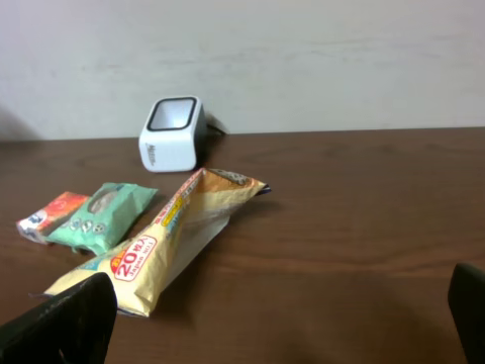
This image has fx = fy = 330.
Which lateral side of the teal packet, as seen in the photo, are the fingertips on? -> right
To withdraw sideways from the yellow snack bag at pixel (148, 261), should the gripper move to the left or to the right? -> right
